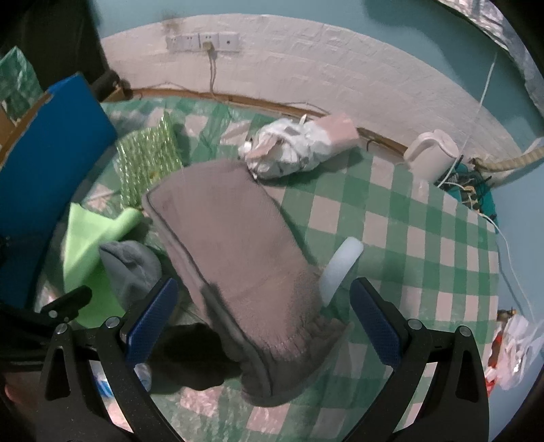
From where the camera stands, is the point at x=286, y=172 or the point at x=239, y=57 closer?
The point at x=286, y=172, I think.
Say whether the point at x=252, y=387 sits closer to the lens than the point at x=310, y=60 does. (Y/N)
Y
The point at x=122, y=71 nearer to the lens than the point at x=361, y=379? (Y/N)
N
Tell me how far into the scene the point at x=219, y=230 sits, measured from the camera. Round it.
I'd say 6 inches.
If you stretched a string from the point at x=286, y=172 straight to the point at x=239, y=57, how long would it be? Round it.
I get 28 inches.
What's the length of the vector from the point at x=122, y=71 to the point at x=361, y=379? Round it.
About 55 inches apart.
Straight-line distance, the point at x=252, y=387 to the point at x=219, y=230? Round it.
The distance is about 4 inches.
